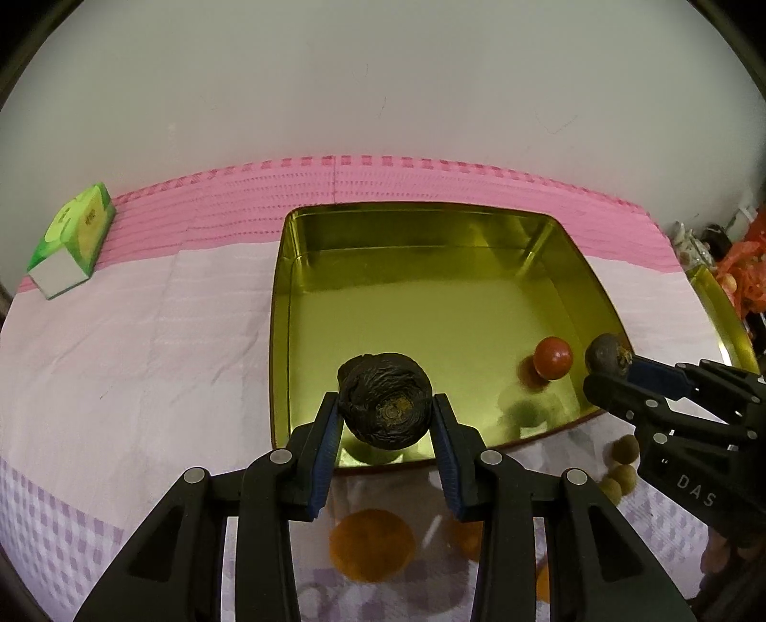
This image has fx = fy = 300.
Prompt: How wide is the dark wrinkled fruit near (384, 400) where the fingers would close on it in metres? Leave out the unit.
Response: 0.035

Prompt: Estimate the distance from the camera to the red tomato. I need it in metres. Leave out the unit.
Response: 0.175

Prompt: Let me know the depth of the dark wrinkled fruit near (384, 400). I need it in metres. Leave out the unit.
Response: 0.106

